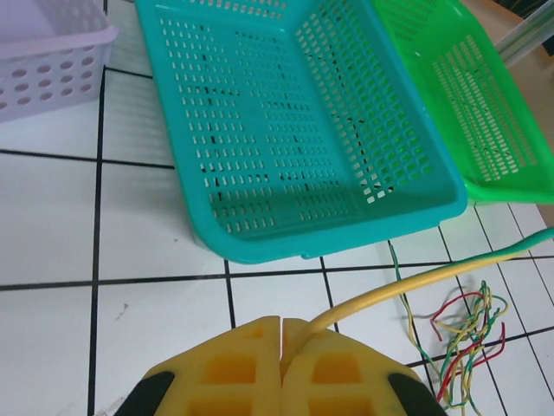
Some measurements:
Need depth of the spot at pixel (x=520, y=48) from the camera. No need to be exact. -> About 68 cm.
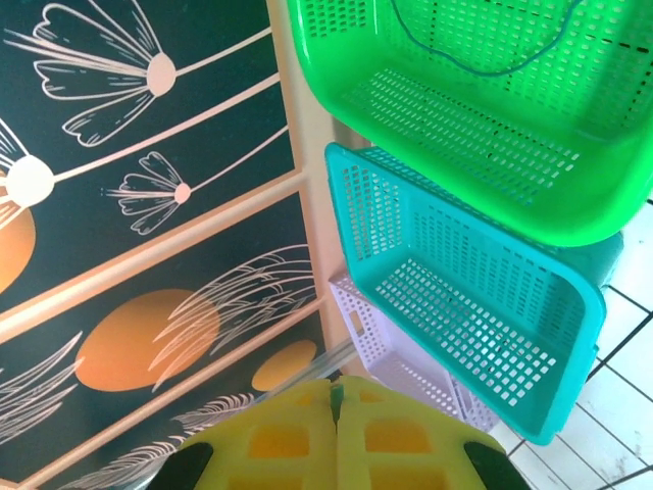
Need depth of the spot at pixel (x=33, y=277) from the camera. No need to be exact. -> About 47 cm.
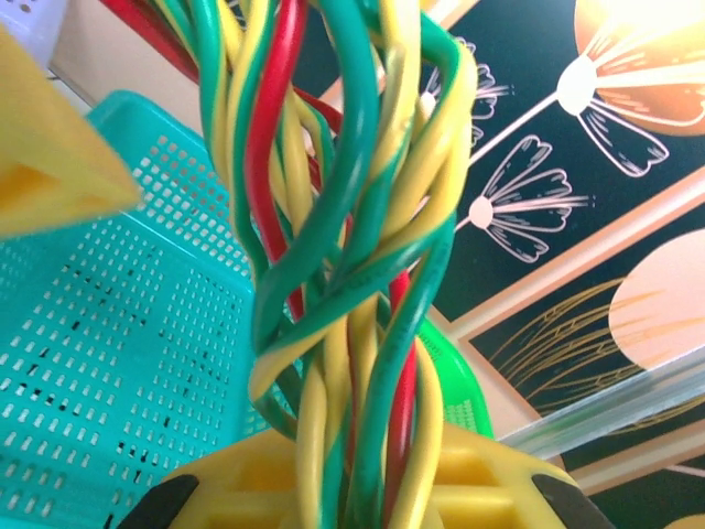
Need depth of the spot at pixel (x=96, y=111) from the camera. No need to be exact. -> About 33 cm.
